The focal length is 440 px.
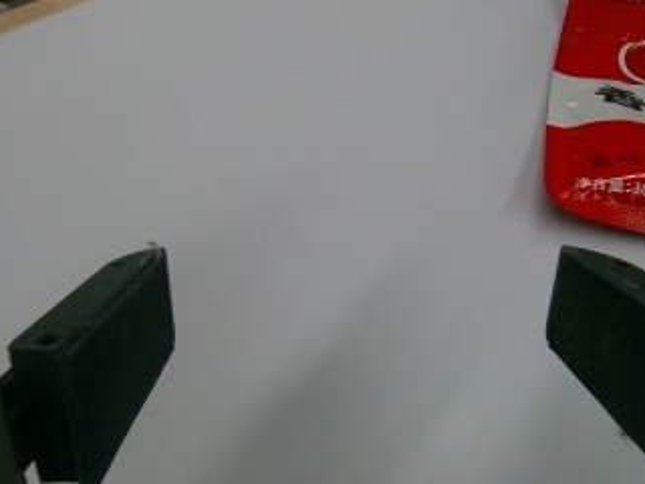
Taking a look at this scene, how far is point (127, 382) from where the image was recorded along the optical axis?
0.08 meters

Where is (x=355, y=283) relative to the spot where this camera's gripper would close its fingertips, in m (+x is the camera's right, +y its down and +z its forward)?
(0.006, 0.010, 0.067)

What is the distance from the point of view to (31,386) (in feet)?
0.20

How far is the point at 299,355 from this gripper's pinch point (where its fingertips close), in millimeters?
62

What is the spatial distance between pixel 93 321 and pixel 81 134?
21.4cm

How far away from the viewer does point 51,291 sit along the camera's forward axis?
181 mm

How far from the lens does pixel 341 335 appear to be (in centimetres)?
16.7

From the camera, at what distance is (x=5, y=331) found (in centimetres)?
17.0

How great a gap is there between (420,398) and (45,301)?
154mm

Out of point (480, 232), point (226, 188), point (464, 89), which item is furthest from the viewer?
point (464, 89)

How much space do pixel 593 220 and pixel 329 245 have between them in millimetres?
113

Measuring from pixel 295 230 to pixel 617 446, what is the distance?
0.460 feet

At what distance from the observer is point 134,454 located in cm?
14.2

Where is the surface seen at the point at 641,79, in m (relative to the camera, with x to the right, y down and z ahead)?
(0.183, -0.093, 0.252)

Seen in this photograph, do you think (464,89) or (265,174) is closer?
(265,174)

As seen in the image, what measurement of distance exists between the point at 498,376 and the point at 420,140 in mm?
127

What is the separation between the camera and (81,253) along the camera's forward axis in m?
0.19

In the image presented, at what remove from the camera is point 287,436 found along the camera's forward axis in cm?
14.5

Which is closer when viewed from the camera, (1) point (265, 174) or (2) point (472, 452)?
(2) point (472, 452)

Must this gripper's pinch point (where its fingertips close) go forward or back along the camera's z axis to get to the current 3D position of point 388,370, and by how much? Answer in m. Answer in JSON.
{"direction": "forward", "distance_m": 0.045}

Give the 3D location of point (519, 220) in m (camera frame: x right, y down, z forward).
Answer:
(0.088, -0.010, 0.198)

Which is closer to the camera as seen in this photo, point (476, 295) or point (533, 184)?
point (476, 295)

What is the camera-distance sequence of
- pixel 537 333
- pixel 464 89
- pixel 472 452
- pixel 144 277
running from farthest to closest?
pixel 464 89, pixel 537 333, pixel 472 452, pixel 144 277

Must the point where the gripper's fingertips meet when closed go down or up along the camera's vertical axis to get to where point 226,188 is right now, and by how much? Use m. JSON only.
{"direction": "up", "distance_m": 0.034}

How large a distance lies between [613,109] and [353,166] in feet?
0.45

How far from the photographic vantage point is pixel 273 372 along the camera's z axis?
159 mm

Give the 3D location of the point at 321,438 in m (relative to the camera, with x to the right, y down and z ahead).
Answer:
(0.000, 0.065, 0.145)
